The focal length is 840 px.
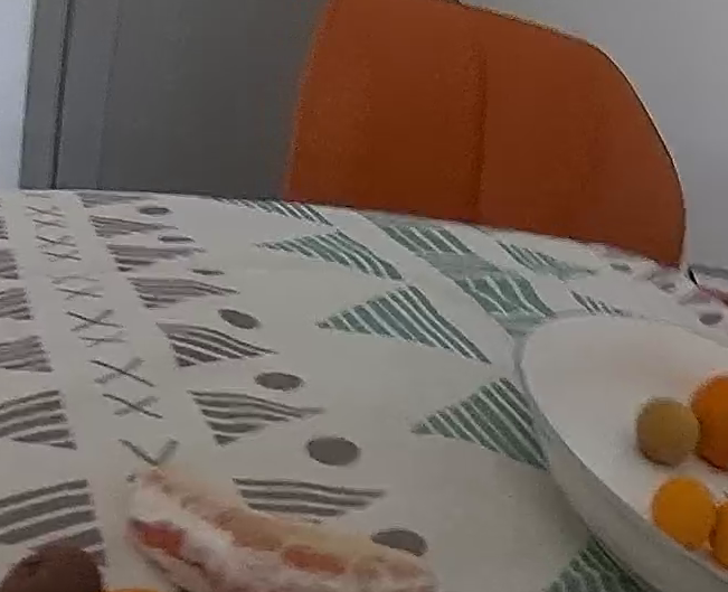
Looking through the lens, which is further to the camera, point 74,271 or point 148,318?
point 74,271

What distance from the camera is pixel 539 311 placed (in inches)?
17.94

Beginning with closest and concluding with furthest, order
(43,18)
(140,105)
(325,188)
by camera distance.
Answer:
(325,188) → (43,18) → (140,105)

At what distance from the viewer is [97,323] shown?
316 mm

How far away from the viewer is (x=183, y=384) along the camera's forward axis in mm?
290

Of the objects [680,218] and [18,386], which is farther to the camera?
[680,218]

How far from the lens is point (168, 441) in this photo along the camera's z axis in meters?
0.256

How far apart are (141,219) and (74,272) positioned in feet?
0.286

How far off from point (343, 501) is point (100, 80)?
4.920 feet

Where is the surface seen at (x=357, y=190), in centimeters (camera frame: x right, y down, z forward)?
(-0.4, -9.5, 74.6)

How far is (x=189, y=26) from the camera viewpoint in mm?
1603

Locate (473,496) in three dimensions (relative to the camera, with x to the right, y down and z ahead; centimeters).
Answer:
(3.8, 6.5, 27.2)

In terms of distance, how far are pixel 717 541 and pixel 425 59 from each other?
0.640 m

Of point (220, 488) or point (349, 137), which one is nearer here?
point (220, 488)

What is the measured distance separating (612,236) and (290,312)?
1.991 ft

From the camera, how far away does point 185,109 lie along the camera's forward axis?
5.455 ft

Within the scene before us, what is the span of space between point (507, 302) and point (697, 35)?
960 millimetres

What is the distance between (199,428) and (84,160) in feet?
4.860

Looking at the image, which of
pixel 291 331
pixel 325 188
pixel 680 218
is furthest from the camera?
pixel 680 218

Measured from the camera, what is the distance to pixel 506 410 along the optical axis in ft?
1.100

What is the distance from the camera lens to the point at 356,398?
0.312 m

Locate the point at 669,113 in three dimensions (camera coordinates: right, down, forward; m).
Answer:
(0.491, -0.302, 1.248)

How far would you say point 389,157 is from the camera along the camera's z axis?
0.780 metres
